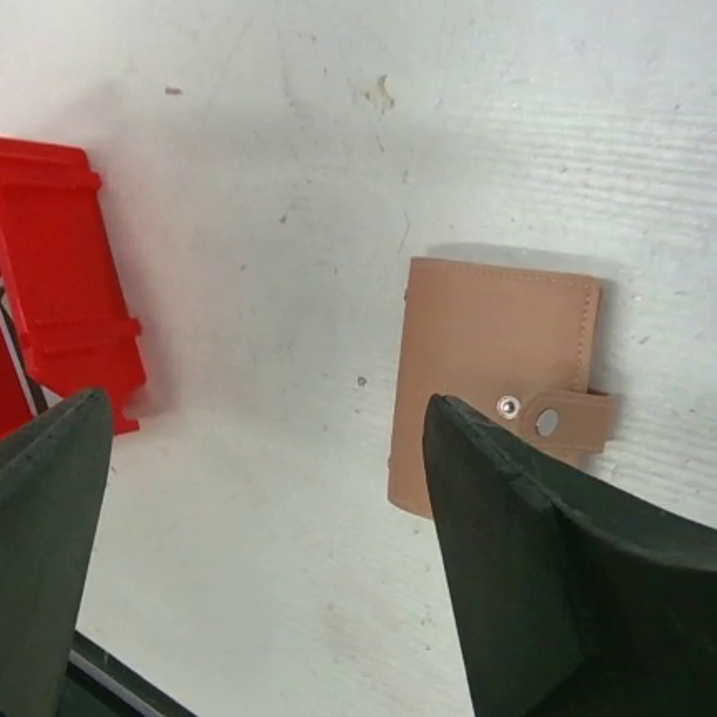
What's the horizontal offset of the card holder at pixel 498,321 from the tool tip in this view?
That's 0.088m to the right.
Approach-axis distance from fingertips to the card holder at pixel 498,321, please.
That'd be 0.095m.
